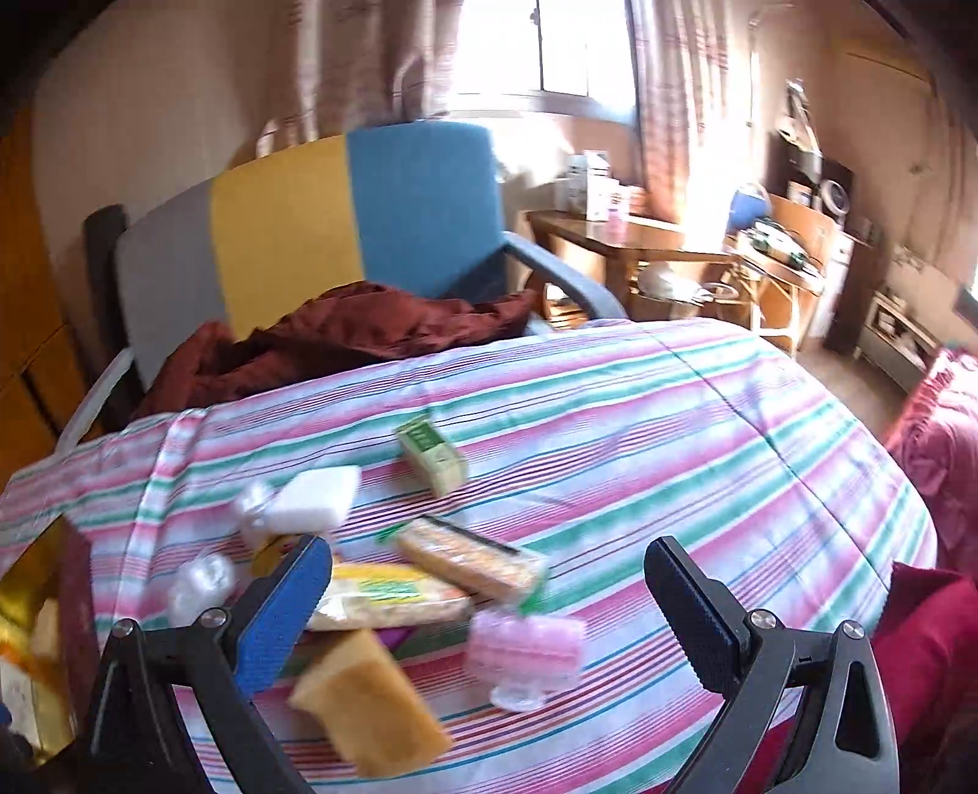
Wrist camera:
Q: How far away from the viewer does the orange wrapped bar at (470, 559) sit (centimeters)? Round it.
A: Estimated at 22 centimeters.
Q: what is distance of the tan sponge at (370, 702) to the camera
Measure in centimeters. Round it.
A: The tan sponge at (370, 702) sits about 13 centimeters away.
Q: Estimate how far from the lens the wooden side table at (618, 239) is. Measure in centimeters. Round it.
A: Looks like 86 centimeters.
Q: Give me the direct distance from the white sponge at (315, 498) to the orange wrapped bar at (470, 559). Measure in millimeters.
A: Around 113 millimeters, point to point.
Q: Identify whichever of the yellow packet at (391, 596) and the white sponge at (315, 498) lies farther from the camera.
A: That's the white sponge.
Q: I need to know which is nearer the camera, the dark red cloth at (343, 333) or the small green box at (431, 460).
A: Should be the small green box.
